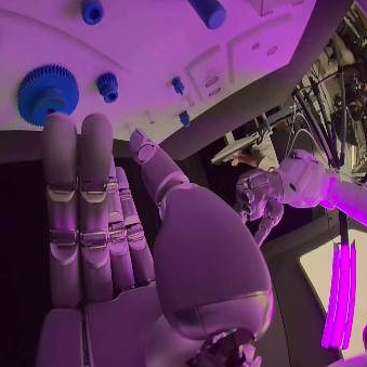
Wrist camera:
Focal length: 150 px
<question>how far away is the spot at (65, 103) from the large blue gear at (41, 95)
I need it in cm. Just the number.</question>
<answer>2.3</answer>
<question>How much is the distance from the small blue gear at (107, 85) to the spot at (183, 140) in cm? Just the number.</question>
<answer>36.8</answer>
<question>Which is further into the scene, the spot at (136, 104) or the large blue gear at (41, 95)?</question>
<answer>spot at (136, 104)</answer>
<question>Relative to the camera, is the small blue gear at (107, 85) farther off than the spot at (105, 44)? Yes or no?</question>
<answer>Yes.</answer>
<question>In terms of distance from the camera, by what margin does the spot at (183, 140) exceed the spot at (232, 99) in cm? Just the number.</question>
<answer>13.1</answer>
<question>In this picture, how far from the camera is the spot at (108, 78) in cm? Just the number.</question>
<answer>12.1</answer>
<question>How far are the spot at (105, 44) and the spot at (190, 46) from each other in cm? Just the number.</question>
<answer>9.7</answer>
